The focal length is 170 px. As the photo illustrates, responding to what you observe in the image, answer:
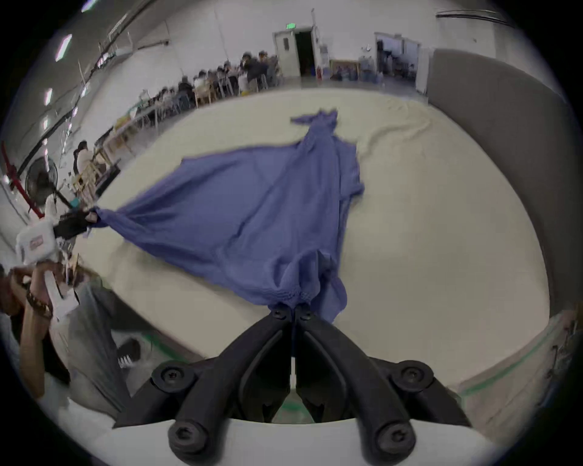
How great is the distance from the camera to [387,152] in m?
0.365

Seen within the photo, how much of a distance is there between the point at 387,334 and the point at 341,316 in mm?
68

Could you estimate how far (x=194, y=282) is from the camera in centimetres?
24.4

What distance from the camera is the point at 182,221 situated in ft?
0.957

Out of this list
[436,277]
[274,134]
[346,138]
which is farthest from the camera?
[274,134]

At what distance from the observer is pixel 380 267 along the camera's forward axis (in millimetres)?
215

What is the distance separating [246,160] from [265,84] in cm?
527.9

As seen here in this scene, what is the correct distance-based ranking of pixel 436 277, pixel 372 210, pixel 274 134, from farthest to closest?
pixel 274 134 → pixel 372 210 → pixel 436 277

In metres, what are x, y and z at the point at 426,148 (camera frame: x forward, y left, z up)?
(0.373, -0.406, 0.255)

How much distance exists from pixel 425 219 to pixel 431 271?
0.326ft

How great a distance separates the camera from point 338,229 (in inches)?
9.75

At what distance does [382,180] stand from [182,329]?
44.3cm

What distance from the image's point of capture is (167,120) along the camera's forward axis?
4404mm

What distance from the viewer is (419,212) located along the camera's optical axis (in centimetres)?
25.5

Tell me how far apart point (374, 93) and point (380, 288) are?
1.238 m

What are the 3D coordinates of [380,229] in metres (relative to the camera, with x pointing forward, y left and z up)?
(0.249, -0.140, 0.007)

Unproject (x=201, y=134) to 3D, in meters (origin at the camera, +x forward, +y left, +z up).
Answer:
(0.623, 0.400, 0.443)

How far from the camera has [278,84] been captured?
4161 millimetres

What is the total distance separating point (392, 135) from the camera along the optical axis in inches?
16.53

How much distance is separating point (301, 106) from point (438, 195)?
2.225 ft

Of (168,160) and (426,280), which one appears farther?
(168,160)

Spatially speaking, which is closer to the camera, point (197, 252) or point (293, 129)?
point (197, 252)

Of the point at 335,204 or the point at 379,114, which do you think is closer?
the point at 335,204
